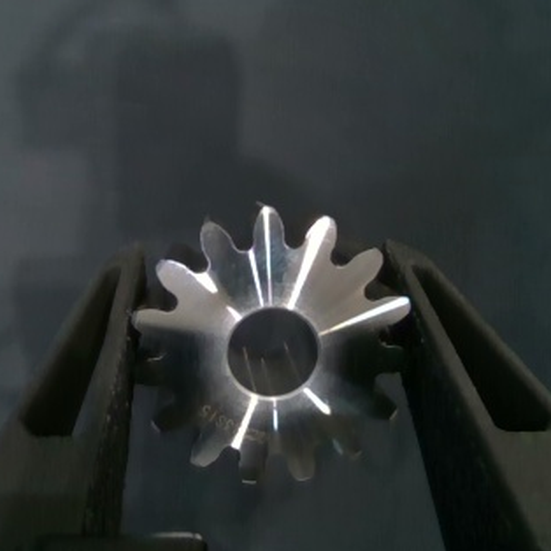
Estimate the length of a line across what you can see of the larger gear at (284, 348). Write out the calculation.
Actual size ≈ 4.0 cm
Edge pixels: (136, 317), (366, 366)
Apparent size = √((366 - 136)² + (366 - 317)²) = 235 px
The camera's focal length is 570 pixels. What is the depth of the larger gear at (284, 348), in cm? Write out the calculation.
Depth = focal length · actual size / apparent size = 570 · 4.0 / 235 = 9.7 cm
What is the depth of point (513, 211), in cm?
18.5
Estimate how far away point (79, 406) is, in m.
0.085
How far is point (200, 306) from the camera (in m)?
0.096
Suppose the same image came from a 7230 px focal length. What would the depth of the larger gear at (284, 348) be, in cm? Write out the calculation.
Depth = focal length · actual size / apparent size = 7230 · 4.0 / 235 = 123.1 cm
